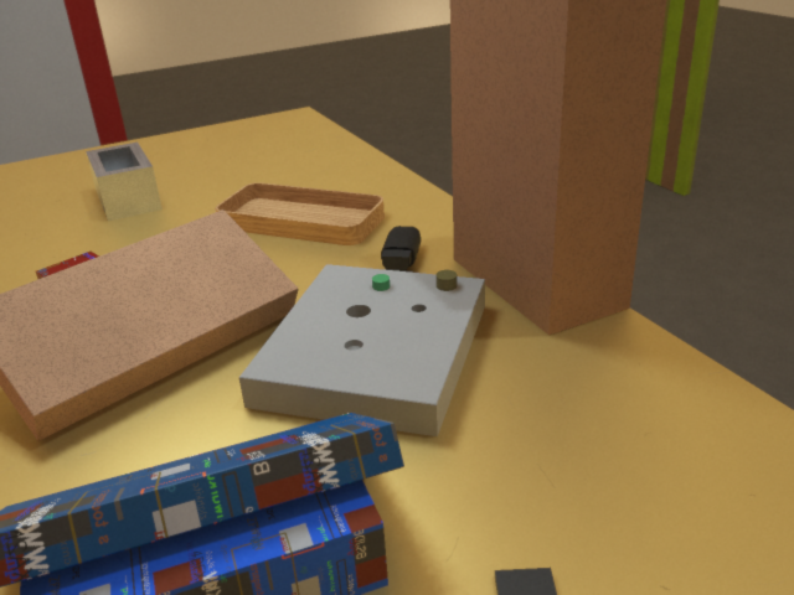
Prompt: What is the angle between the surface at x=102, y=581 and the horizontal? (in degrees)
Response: 0°

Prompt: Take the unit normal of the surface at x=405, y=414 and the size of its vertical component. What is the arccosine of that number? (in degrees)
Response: 90°

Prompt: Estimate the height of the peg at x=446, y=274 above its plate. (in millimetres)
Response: 8 mm

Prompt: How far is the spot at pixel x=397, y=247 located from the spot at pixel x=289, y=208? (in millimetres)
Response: 150 mm

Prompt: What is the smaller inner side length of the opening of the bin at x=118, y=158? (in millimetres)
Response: 30 mm

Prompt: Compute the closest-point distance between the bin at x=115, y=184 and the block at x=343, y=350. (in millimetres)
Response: 230 mm

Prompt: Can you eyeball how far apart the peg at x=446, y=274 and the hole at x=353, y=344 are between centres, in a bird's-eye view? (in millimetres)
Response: 87 mm

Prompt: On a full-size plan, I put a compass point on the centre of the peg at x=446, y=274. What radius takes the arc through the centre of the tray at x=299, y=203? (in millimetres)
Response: 199 mm

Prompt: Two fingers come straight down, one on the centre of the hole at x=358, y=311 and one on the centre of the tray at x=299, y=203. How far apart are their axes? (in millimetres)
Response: 198 mm

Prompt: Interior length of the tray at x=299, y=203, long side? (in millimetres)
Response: 130 mm

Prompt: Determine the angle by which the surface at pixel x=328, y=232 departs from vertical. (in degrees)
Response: 0°

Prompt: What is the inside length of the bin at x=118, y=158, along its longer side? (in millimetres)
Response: 61 mm

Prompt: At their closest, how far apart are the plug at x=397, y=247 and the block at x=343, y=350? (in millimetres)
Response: 32 mm

